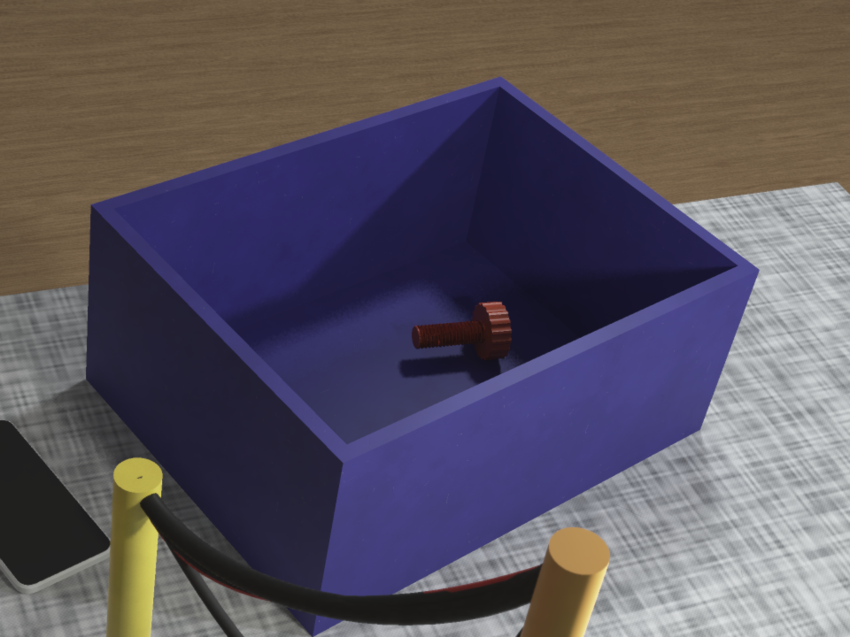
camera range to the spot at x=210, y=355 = 107 cm
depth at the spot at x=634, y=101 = 304 cm
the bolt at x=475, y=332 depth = 132 cm
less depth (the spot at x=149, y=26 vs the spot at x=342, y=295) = the spot at x=342, y=295
